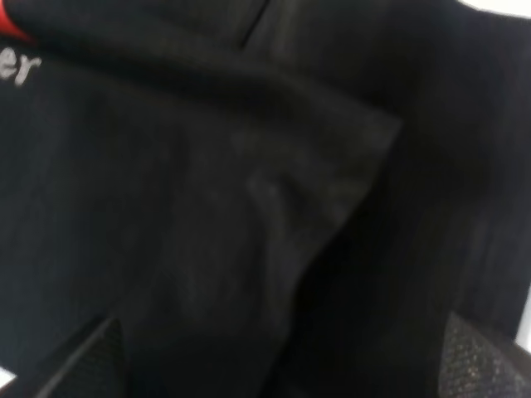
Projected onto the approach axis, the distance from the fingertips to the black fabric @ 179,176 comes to 5.7 centimetres.
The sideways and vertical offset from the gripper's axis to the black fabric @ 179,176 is 3.2 centimetres left and 1.9 centimetres up.
